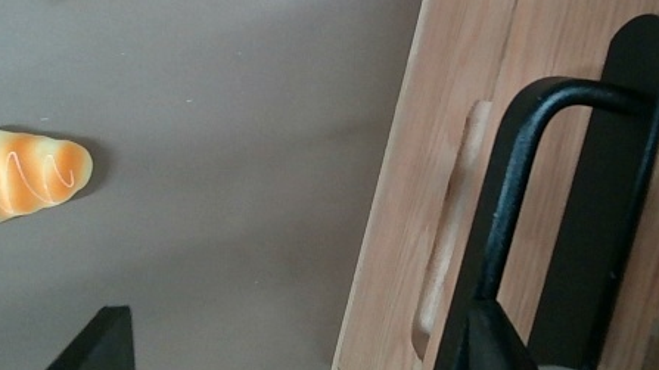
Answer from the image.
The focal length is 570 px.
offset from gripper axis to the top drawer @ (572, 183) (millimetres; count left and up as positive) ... -80, 28
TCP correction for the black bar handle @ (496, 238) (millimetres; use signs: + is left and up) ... -52, 21
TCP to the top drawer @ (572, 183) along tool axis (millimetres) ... 8
